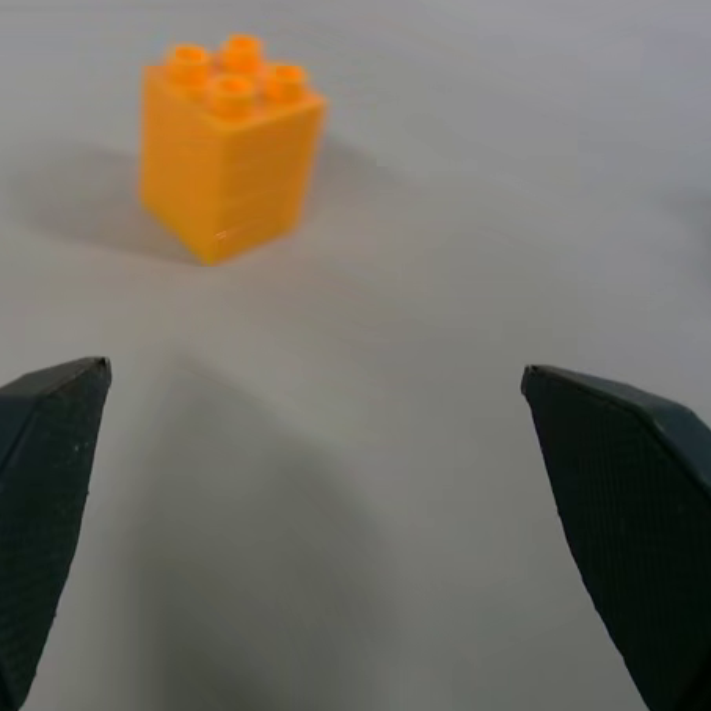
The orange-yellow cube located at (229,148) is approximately 45 mm in width.
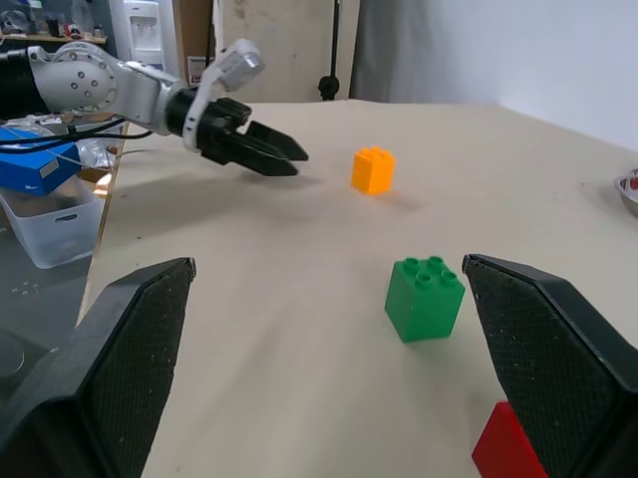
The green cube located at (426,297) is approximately 47 mm in width.
